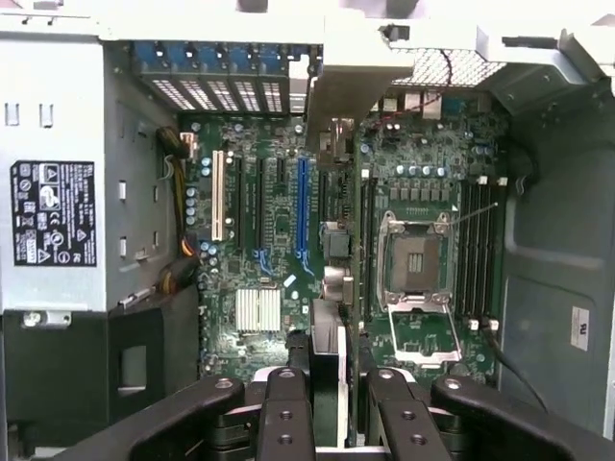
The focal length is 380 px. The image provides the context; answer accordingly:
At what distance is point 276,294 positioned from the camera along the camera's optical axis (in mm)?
378

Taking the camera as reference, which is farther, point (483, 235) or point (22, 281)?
point (483, 235)

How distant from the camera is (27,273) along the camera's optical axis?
23.0 centimetres

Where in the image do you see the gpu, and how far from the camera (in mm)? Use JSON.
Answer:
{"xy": [329, 355], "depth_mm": 119}

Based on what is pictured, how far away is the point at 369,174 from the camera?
0.375 metres

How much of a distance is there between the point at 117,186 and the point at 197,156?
0.130m

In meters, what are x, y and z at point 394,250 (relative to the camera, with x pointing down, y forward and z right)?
(0.015, 0.381, 0.089)

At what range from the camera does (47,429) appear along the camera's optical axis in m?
0.241

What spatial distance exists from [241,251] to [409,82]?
0.221 metres

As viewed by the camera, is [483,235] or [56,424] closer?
[56,424]

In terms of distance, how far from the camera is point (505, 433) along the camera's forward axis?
86mm

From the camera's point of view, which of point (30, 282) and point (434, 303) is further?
point (434, 303)

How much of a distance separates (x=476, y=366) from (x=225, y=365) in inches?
10.26

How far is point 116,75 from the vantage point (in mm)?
242

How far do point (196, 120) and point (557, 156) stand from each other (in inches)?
12.77

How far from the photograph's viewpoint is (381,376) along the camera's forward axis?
4.28 inches

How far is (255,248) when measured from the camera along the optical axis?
373 millimetres

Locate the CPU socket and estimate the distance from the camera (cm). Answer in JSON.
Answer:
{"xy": [415, 259], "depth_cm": 38.3}

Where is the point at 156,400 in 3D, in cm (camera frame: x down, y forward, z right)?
(11.5, 26.2, -10.5)
